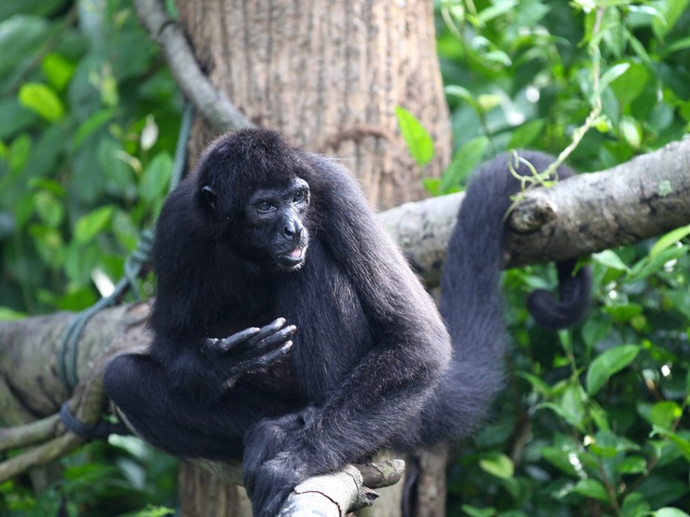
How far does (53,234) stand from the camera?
14.5 metres

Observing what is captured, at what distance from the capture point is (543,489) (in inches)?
431

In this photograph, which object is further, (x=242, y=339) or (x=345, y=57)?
(x=345, y=57)

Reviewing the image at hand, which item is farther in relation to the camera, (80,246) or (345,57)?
(80,246)

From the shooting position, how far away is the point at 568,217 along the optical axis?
9.16 m

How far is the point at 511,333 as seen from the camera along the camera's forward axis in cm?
1190

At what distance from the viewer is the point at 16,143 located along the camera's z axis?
1425cm

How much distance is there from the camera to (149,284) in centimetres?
1215

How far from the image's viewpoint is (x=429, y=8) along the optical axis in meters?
12.3

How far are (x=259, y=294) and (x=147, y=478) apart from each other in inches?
208

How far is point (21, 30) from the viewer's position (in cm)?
1612

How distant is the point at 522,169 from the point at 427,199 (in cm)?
79

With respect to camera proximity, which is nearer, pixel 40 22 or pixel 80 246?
pixel 80 246

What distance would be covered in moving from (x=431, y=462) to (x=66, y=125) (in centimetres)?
528

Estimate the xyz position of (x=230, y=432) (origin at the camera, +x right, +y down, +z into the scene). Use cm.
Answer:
(-48, 73, 818)

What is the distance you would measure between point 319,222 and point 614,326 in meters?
3.01

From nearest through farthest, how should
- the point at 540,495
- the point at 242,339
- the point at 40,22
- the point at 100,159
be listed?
the point at 242,339 < the point at 540,495 < the point at 100,159 < the point at 40,22

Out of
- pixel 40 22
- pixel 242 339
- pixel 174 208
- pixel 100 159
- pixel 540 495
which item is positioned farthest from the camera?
pixel 40 22

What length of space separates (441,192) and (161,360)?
8.96 ft

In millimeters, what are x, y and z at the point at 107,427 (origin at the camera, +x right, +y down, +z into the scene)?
(-1206, 861, 9893)

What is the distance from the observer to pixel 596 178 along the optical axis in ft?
30.0

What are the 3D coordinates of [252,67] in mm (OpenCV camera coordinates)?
(-543, -1121, 11446)

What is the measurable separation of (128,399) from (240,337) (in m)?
1.08
